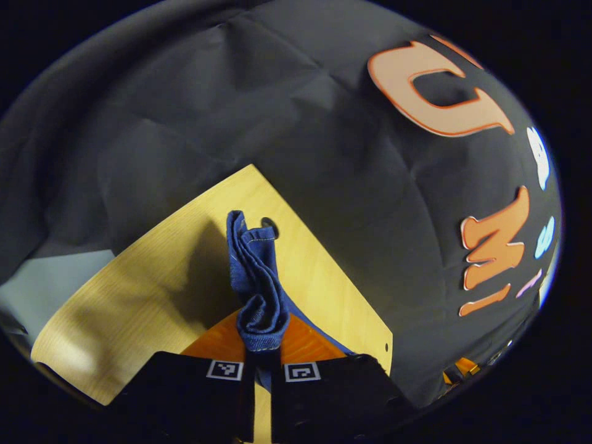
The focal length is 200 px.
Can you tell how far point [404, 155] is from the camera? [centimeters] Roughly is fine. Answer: 36
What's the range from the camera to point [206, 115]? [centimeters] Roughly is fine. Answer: 36
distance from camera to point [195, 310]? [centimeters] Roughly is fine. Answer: 19
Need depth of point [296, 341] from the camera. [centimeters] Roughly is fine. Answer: 9
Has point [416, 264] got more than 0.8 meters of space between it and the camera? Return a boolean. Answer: false
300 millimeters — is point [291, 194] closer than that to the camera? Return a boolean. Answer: false
